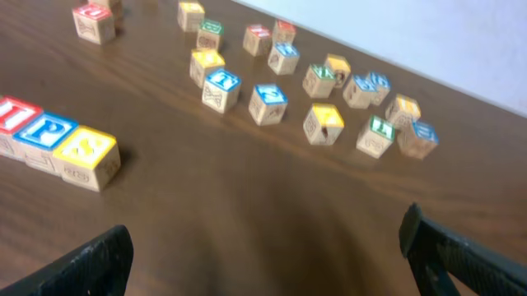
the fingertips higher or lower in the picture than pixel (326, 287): higher
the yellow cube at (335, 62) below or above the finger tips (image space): above
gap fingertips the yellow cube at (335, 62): 346 mm
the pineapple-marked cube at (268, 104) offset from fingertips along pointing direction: 197 mm
